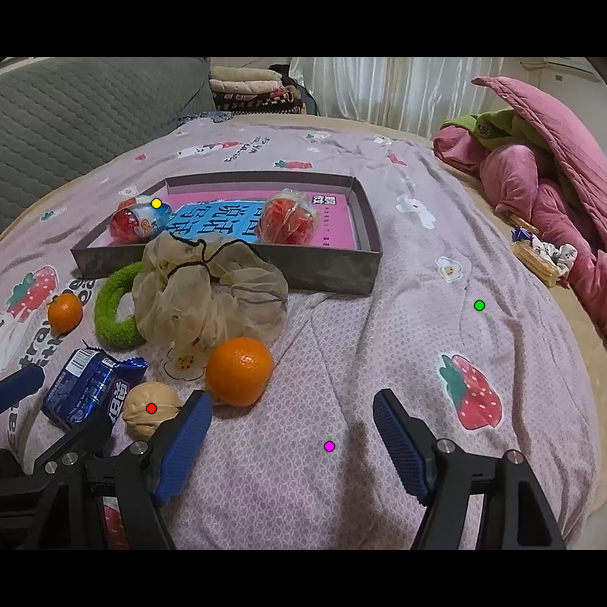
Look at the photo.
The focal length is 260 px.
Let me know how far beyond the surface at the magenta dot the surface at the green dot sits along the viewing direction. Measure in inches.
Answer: 4
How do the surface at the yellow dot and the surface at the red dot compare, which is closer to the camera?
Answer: surface at the red dot
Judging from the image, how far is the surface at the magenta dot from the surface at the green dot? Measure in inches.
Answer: 8
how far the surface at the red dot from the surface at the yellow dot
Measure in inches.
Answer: 9
